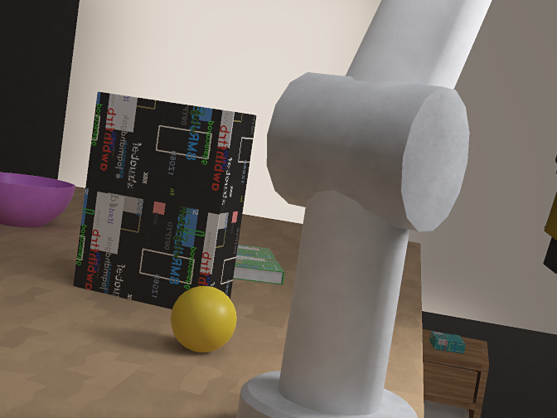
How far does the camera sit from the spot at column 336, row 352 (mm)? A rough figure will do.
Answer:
533
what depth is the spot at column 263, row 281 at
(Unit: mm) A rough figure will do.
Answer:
1119
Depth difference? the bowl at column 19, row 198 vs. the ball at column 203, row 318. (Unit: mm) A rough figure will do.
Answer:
494
